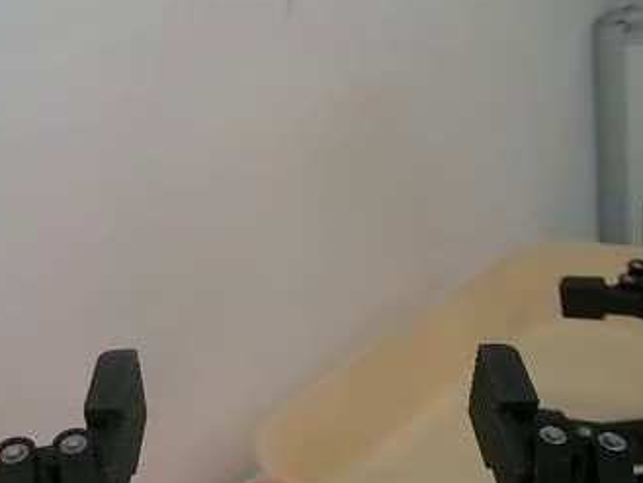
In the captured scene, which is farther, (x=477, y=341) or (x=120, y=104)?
(x=477, y=341)

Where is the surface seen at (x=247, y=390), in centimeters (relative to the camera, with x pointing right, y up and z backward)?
(-5.1, -10.2, -52.1)

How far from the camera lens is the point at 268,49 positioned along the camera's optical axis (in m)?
0.482

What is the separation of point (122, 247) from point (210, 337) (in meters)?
0.092

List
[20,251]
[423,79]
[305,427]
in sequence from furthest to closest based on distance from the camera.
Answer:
[423,79] > [305,427] > [20,251]

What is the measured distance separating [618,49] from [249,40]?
18.05 inches

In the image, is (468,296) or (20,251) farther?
(468,296)

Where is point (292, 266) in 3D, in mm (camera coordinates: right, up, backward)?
(-21, -18, -528)

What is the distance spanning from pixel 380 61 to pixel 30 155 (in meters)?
0.268

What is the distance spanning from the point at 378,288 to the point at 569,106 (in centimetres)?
30.4

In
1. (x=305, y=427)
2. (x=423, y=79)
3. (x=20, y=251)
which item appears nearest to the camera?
(x=20, y=251)

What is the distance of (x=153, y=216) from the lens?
0.442 meters

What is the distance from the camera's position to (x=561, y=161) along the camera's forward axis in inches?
30.33

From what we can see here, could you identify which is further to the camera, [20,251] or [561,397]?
[561,397]

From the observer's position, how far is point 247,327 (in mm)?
510

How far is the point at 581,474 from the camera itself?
0.483ft

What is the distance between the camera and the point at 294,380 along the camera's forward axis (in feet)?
1.800

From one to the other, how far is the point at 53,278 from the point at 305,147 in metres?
0.192

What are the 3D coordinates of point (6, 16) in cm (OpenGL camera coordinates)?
(-14.9, 10.6, -36.3)

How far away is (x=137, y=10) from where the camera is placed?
41.2cm

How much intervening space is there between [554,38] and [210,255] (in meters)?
0.419

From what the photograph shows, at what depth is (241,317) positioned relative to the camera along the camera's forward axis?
0.504 m

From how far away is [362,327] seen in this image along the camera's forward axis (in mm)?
591
